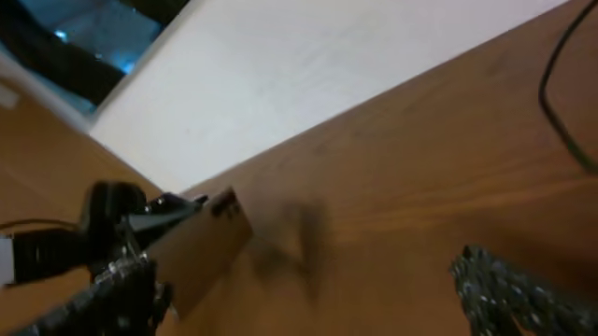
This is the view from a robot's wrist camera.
<question>Horizontal alignment with the phone at pixel (195,247) requires moving which way, left or right? Tell me briefly.</question>
<answer>From what I can see, left.</answer>
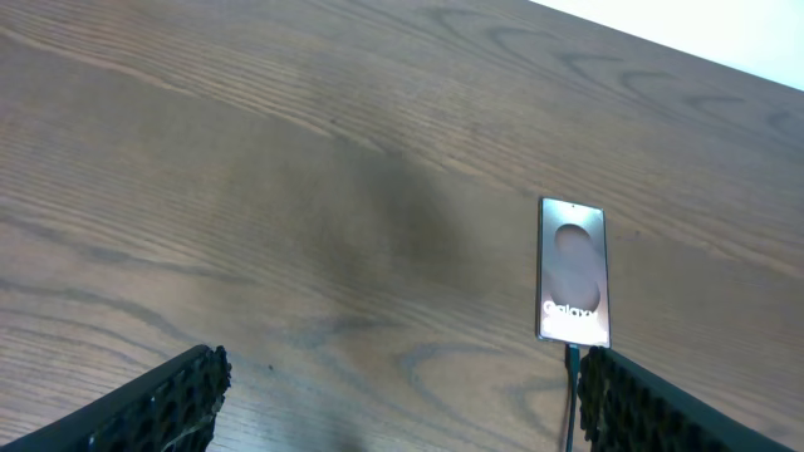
<question>Horizontal alignment with the phone at pixel (574,269) requires moving which way, left or right? Tell me briefly.</question>
<answer>From what I can see, right.</answer>
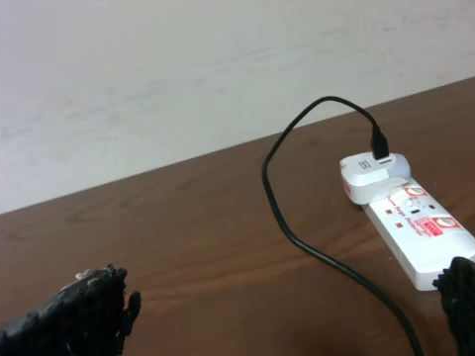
<question>Horizontal alignment with the white socket at pixel (422,229) requires moving which way, left or right? Tell me briefly.</question>
<answer>From what I can see, right.</answer>
